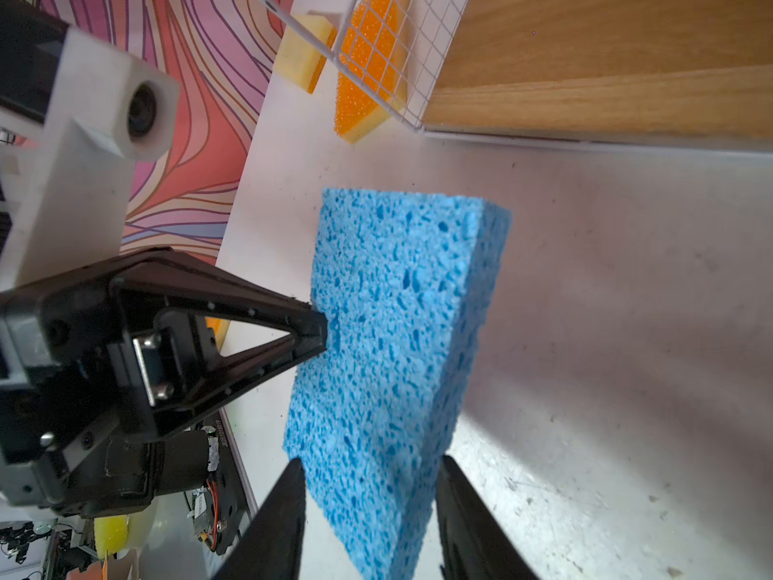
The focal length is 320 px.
You point straight at the yellow sponge seen at x=298, y=63 after moving 75 millimetres to the left and 140 millimetres up.
In the tool frame, the orange sponge seen at x=356, y=111's up/down displacement from the approach line is 89 millimetres up.
The gripper's remaining advance to be level with the yellow sponge seen at x=298, y=63 is 409 millimetres.
The off-center distance of the orange sponge seen at x=356, y=111 from the gripper centerline is 3 millimetres to the left.
